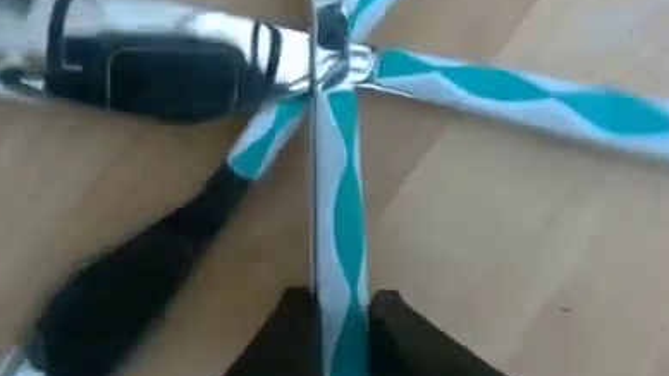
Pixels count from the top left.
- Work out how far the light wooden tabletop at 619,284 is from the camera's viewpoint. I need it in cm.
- around 10.9 centimetres
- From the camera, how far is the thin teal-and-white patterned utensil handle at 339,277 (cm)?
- around 8.8 centimetres
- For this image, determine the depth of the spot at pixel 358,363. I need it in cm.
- around 8.8 centimetres
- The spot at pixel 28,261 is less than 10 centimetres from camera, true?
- yes
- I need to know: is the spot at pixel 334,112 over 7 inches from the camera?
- no
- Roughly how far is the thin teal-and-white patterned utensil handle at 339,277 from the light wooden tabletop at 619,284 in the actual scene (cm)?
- around 5.7 centimetres
